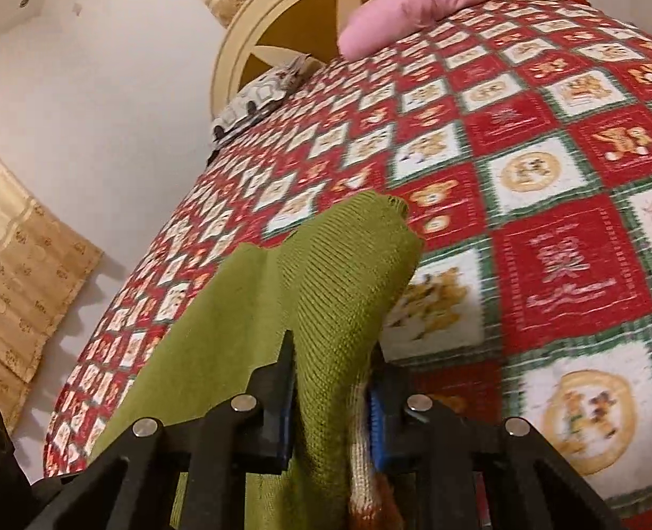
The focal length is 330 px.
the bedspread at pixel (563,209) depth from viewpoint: 17.4 centimeters
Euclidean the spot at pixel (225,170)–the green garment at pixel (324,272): 111.7 centimeters
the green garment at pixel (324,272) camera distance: 10.1 centimeters
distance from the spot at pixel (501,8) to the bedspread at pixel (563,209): 75.5 centimeters
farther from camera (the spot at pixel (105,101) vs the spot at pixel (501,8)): The spot at pixel (105,101)
